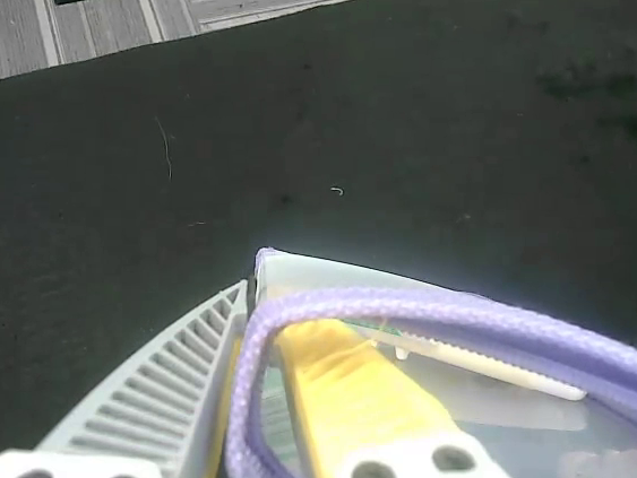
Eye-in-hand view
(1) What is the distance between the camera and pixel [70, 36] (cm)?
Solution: approximately 108.5cm
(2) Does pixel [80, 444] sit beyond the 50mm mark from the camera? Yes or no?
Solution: yes
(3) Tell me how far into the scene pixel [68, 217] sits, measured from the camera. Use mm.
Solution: approximately 262mm
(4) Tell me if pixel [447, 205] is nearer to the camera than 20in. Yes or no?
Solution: yes
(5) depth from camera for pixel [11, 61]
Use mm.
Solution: approximately 1040mm
